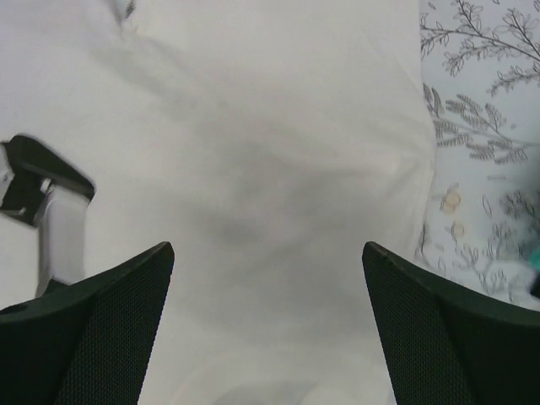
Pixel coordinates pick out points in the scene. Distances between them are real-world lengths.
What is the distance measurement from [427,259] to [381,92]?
0.111m

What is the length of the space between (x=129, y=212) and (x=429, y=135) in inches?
8.16

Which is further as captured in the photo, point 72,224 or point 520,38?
point 72,224

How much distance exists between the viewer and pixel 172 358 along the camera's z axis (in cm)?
23.6

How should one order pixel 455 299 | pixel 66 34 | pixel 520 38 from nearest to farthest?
1. pixel 455 299
2. pixel 520 38
3. pixel 66 34

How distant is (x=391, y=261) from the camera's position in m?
0.115

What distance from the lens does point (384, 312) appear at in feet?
0.394

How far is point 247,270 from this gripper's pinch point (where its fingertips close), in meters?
0.083

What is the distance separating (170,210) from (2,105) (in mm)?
147

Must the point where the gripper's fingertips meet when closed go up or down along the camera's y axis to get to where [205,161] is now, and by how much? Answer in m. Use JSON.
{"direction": "up", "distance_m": 0.049}

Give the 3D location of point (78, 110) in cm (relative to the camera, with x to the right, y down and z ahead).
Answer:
(-13.6, -6.8, 23.2)

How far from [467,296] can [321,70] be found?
171 mm

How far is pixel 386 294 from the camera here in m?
0.118

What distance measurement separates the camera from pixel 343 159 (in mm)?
215

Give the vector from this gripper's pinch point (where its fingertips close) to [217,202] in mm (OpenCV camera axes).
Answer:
(-35, -22, 77)

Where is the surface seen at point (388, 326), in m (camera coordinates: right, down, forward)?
(0.042, 0.043, 0.116)

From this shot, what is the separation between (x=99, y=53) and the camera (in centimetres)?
22.8

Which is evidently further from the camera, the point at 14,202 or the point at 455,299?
the point at 14,202

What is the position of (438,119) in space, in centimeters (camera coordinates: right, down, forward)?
(10.6, -5.5, 20.8)

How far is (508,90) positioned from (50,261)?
0.332m

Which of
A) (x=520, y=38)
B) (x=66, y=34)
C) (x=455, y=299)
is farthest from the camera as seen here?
(x=66, y=34)

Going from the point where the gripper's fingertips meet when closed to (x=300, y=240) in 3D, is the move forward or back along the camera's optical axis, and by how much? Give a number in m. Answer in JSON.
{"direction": "forward", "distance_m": 0.072}

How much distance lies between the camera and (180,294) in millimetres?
233

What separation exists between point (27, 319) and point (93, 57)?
221mm

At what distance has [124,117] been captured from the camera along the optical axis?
22.9cm

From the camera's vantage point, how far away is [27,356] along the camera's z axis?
6.1cm
